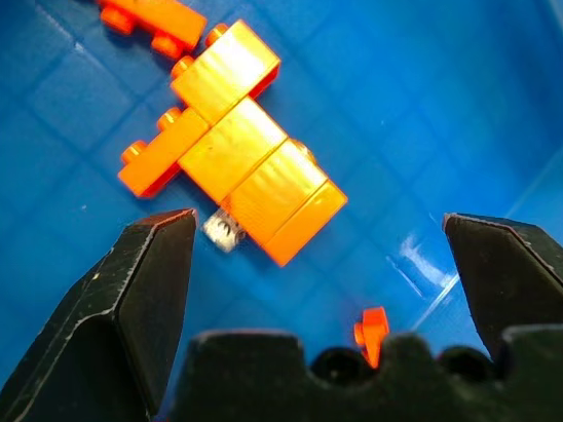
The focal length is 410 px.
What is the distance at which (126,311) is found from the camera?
62mm

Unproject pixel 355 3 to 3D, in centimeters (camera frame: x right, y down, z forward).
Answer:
(2.9, -8.0, 15.5)

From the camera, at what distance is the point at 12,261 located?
0.420ft

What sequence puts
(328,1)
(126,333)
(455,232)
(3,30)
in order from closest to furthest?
1. (126,333)
2. (455,232)
3. (3,30)
4. (328,1)

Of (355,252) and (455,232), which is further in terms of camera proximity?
(355,252)

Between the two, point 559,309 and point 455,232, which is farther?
point 455,232

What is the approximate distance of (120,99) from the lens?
0.431 ft

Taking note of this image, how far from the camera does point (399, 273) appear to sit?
0.581 feet

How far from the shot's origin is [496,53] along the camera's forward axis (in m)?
0.178

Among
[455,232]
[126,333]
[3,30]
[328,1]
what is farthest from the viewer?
[328,1]

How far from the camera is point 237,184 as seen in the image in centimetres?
12.4

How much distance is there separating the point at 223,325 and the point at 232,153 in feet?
0.222

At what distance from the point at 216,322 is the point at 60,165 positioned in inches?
2.98

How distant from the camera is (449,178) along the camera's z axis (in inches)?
7.05

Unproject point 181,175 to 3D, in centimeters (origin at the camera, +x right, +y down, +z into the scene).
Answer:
(-3.4, -1.2, 13.9)

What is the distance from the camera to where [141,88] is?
0.133 m

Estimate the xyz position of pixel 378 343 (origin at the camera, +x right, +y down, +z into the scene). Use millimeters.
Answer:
(39, 53, 161)

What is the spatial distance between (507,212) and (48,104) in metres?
0.193

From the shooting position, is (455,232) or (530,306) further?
(455,232)

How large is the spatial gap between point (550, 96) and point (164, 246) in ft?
0.648

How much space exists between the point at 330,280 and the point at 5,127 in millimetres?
124

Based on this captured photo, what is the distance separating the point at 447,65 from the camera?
0.171 meters
